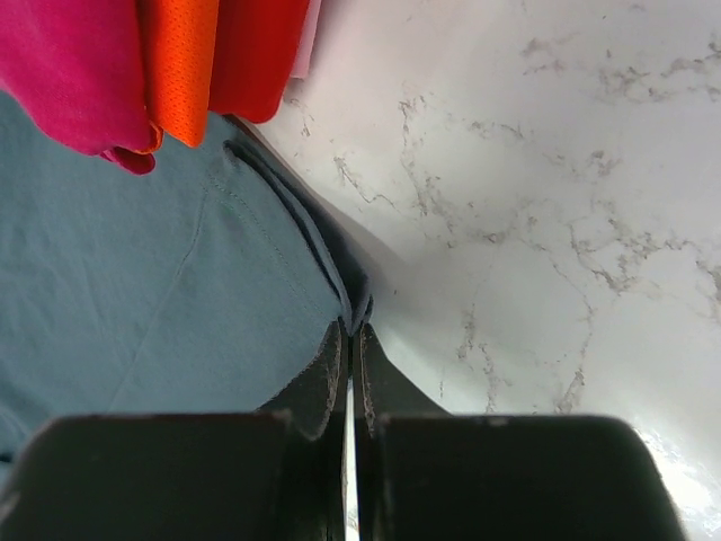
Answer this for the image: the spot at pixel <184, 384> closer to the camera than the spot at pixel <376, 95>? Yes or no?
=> no
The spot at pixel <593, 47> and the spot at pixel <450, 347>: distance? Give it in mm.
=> 93 millimetres
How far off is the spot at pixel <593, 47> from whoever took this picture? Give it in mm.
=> 107 millimetres
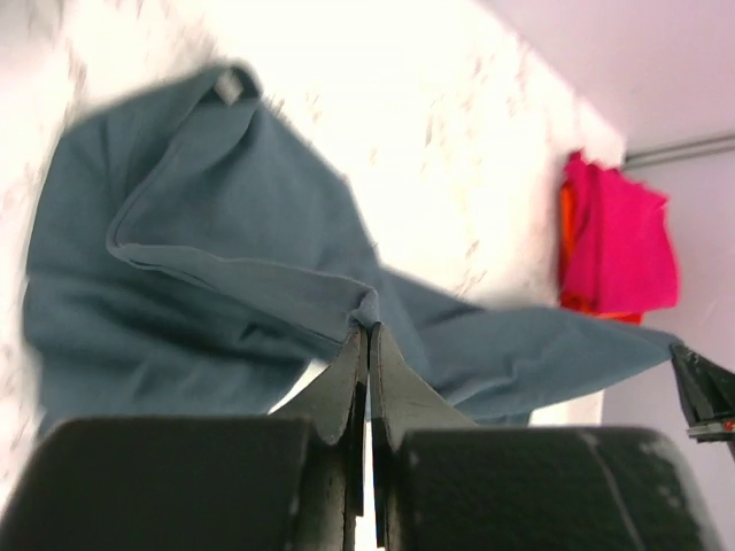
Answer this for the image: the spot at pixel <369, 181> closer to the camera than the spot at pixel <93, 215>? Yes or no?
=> no
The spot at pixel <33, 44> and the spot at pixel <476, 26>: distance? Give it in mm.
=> 492 millimetres
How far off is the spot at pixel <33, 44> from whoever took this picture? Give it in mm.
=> 293 millimetres
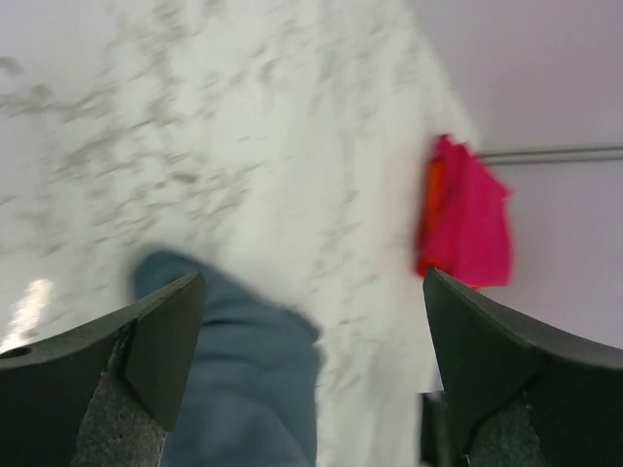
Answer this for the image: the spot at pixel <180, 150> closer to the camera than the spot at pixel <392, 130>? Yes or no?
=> yes
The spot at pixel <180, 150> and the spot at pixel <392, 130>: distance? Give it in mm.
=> 345 millimetres
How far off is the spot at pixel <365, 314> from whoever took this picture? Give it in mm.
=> 529 millimetres
